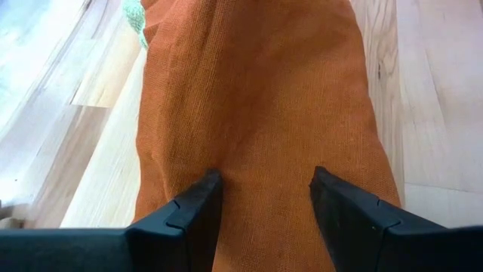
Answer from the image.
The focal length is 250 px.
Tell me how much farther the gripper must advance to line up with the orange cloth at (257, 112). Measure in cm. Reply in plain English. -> Something like 2.2 cm.
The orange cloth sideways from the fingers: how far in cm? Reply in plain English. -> From here, 0.3 cm to the left.
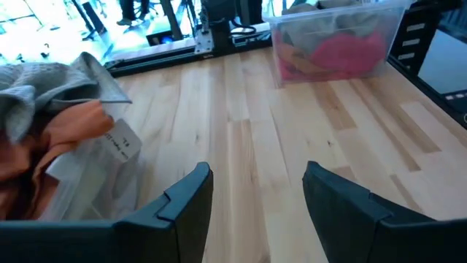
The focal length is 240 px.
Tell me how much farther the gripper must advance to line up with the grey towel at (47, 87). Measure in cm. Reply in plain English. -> Something like 17.3 cm.
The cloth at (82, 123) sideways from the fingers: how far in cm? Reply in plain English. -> From here, 16.3 cm to the left.
